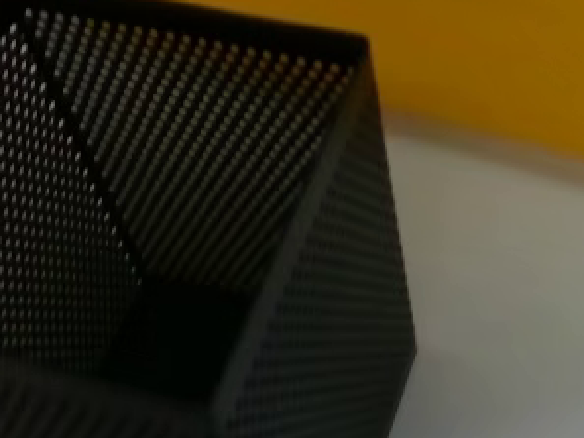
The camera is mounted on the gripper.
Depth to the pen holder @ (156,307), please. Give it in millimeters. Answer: 296 millimeters.
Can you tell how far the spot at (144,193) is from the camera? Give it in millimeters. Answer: 267 millimeters.
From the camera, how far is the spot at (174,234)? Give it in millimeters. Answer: 279 millimeters.
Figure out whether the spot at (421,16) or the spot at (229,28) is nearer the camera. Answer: The spot at (229,28).
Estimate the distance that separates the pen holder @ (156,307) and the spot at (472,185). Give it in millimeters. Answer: 87 millimeters.
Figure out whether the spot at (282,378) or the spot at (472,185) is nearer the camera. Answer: The spot at (282,378).
